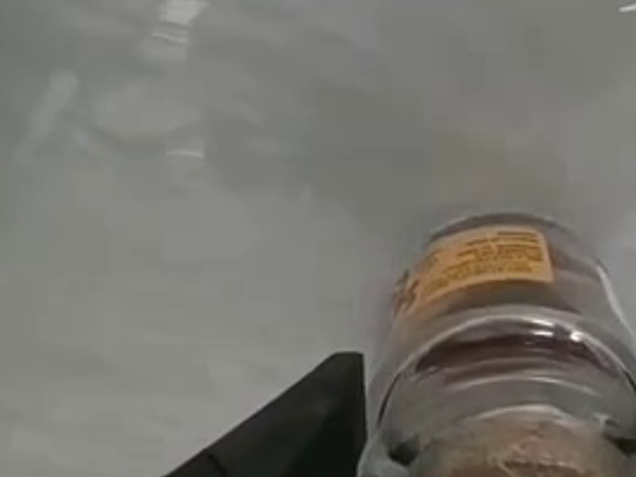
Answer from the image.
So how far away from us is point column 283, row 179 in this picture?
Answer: Roughly 0.131m
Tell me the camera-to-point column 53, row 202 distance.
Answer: Roughly 0.140m
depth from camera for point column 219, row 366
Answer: Roughly 0.150m
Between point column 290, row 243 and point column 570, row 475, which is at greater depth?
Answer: Point column 290, row 243
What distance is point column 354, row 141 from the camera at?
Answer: Roughly 0.126m
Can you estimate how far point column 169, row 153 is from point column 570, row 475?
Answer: Roughly 0.083m
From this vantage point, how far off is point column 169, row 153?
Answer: Roughly 0.132m
